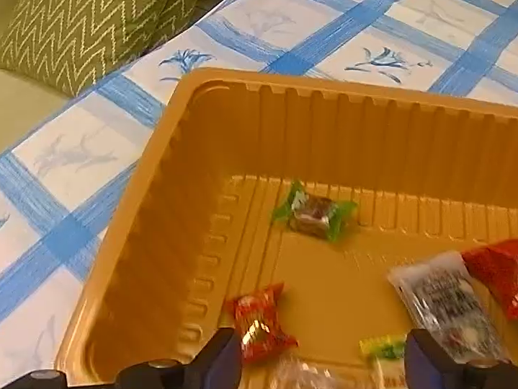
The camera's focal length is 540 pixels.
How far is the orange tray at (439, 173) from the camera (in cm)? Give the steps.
Physical size: about 17.0 cm
Edge pixels: (360, 84), (360, 379)
Size in pixels = 379 - 84 = 295 px
Distance = focal length * physical size / size in pixels = 540 * 17.0 / 295 = 31.1 cm
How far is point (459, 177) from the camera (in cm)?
33.7
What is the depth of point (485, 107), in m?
0.313
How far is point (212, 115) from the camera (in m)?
0.325
